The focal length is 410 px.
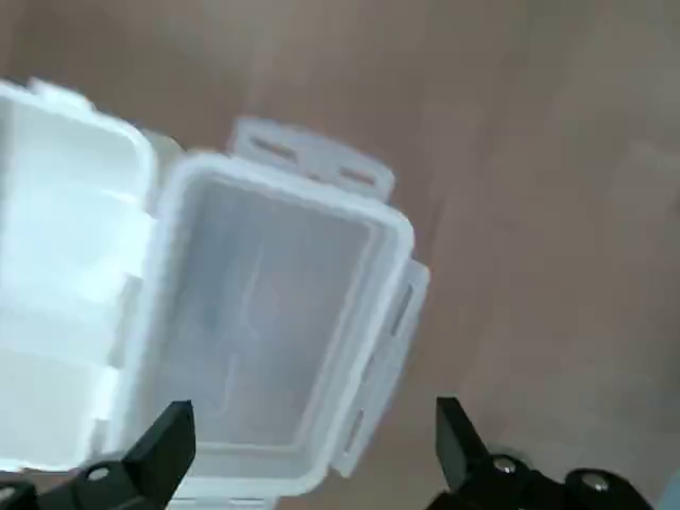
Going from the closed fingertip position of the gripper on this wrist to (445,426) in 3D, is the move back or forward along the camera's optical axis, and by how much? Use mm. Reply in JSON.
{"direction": "back", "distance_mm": 34}

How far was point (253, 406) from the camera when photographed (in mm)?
378

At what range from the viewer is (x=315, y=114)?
0.315 m

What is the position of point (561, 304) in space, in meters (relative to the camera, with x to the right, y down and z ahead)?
(0.206, 0.045, 0.383)

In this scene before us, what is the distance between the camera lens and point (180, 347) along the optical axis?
0.354m

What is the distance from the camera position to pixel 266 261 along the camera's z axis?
1.124 ft

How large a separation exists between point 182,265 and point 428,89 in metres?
0.239

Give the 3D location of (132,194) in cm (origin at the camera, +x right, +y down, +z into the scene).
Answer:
(-15.9, -4.7, 31.1)

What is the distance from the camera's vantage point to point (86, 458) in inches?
10.26

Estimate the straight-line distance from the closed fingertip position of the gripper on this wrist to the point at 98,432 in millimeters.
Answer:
189

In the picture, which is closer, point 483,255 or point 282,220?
point 282,220

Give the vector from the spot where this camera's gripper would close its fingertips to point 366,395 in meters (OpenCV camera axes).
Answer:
(0.032, 0.077, 0.232)

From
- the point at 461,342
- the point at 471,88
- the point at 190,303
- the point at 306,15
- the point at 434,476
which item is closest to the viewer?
the point at 306,15

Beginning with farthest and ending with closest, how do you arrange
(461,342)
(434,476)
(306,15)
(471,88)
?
(434,476)
(461,342)
(471,88)
(306,15)

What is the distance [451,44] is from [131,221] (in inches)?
11.07

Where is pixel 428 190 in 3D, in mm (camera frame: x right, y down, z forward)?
(72, -55, 341)

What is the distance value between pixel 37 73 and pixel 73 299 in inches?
6.61

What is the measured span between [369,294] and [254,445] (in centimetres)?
18.4

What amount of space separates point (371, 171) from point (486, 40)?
0.132m

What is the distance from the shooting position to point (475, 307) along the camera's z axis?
374 mm

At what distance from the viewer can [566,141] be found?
0.342m

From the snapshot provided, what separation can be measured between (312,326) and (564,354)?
248 mm

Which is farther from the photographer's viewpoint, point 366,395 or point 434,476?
point 434,476

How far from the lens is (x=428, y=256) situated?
356 millimetres

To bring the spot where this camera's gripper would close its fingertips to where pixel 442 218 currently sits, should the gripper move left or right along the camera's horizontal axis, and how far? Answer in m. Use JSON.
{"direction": "right", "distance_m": 0.094}

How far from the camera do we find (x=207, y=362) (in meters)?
0.360
